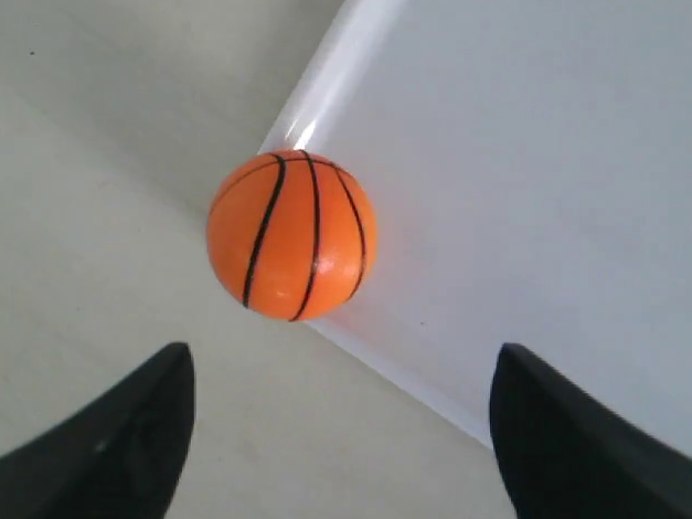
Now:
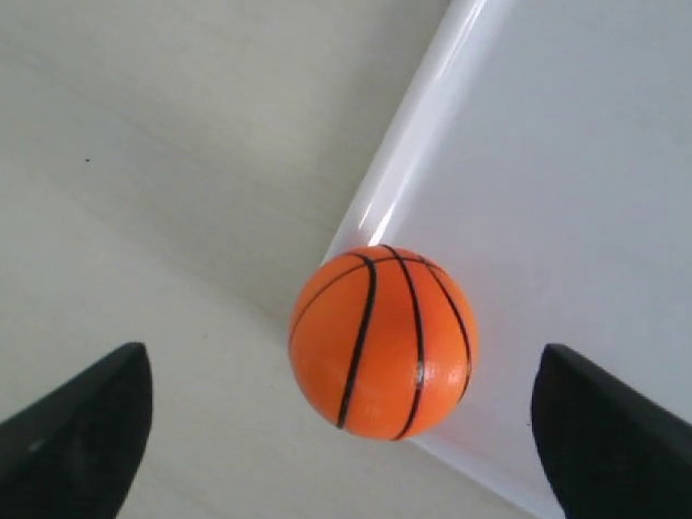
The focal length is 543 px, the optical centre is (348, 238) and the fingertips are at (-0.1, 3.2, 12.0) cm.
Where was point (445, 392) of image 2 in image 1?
[339, 282]
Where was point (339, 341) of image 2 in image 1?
[246, 229]
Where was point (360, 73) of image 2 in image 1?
out of view
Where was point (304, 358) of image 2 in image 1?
[216, 242]
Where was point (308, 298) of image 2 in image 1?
[224, 189]
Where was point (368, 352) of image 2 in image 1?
[270, 240]
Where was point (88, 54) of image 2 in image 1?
out of view
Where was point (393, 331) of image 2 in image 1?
[294, 223]
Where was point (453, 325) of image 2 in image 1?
[351, 223]
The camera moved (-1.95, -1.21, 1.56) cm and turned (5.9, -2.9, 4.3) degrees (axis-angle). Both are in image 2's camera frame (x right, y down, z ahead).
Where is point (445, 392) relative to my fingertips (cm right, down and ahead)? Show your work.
Match in image 1: (339, 282)
Lens distortion: small
Without the rotation = (339, 282) rotated by (-5.9, 2.9, -4.3) degrees = (372, 338)
Parallax in x = 372 - 445 = -73 px
Pixels from centre = 372 - 348 = 24 px
Depth = (focal length * move right - pixels from centre * move ahead) / parallax = (543 * (-1.95) - 24 * 1.56) / (-73) = (-1058.85 - 37.44) / (-73) = -1096.29 / (-73) = 15.0 cm
Right of the camera = (x - centre x) * depth / focal length = (445 - 348) * 15.0 / 543 = 2.7 cm
Down from the camera = (y - centre y) * depth / focal length = (392 - 238) * 15.0 / 543 = 4.3 cm
From the fingertips = (right, down, depth) - fingertips = (2.7, 4.3, 15.0) - (-0.1, 3.2, 12.0) = (2.8, 1.1, 3.0) cm
Would closing now pinch that exact spot? no
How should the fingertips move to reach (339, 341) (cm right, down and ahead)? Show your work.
Match in image 1: (246, 229)
Lens distortion: small
Without the rotation = (246, 229) rotated by (-5.9, 2.9, -4.3) degrees = (276, 291)
Parallax in x = 276 - 339 = -63 px
Pixels from centre = 276 - 348 = -72 px
Depth = (focal length * move right - pixels from centre * move ahead) / parallax = (543 * (-1.95) - (-72) * 1.56) / (-63) = (-1058.85 - (-112.32)) / (-63) = -946.53 / (-63) = 15.0 cm
Right of the camera = (x - centre x) * depth / focal length = (339 - 348) * 15.0 / 543 = -0.2 cm
Down from the camera = (y - centre y) * depth / focal length = (341 - 238) * 15.0 / 543 = 2.8 cm
From the fingertips = (right, down, depth) - fingertips = (-0.2, 2.8, 15.0) - (-0.1, 3.2, 12.0) = (-0.1, -0.4, 3.0) cm
Would closing now pinch that exact spot? no
